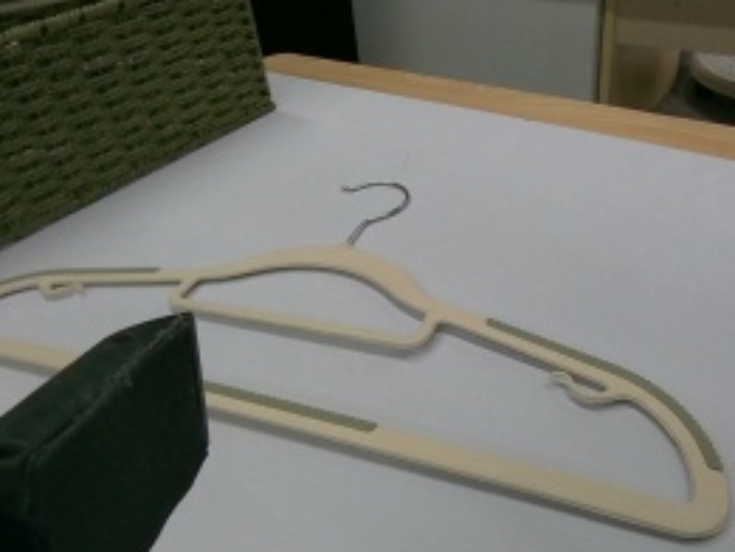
how far away is the spot at [83, 483] from the camera in this shot
Reply in plain English. It's roughly 66 millimetres from the lens.
For this image, determine the depth of the spot at [598, 153]. Reply in plain English. Its depth is about 416 millimetres.
Estimate the true distance between the spot at [263, 342] and the spot at [83, 483]. Reply in plain English. The distance is about 250 millimetres.
Estimate the camera's range to the spot at [480, 285]. Reply in plain English. That's 322 millimetres.
The spot at [176, 412] and the spot at [263, 342]: which one is nearer to the camera? Reply in plain English. The spot at [176, 412].
